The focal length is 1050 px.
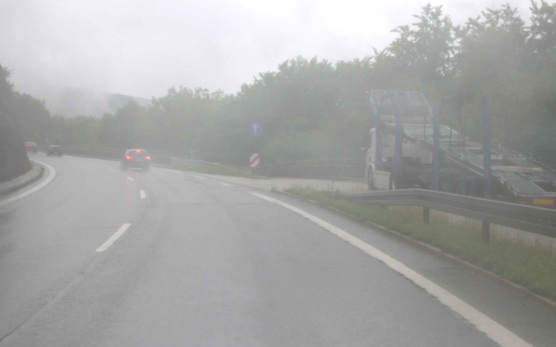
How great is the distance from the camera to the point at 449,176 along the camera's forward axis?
33.5 m

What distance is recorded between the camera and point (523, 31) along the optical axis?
221 feet

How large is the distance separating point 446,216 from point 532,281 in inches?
344

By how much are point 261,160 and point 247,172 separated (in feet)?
6.60

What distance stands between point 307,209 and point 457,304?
54.5ft

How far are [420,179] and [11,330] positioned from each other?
30.0 meters

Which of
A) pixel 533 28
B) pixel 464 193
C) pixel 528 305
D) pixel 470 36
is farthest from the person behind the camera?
pixel 470 36

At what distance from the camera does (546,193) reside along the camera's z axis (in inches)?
1033

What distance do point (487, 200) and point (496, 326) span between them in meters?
20.6

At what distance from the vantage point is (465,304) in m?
10.3

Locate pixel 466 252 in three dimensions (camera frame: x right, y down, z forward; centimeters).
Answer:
(251, 105, 1398)

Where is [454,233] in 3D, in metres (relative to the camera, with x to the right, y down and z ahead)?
(2.83, 0.96, 16.79)

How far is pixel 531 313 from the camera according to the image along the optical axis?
32.0 ft

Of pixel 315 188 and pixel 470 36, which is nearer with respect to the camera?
pixel 315 188

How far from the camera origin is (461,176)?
125ft

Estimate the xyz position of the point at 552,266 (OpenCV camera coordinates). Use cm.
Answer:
(310, 105, 1183)

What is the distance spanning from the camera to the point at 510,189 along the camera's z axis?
88.4ft

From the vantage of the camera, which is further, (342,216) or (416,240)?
(342,216)

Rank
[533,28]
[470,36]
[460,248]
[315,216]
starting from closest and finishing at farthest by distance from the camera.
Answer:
1. [460,248]
2. [315,216]
3. [533,28]
4. [470,36]

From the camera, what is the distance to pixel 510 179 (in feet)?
91.4

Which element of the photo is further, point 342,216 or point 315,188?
point 315,188

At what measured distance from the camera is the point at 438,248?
1535 cm

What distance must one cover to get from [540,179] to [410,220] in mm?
7576
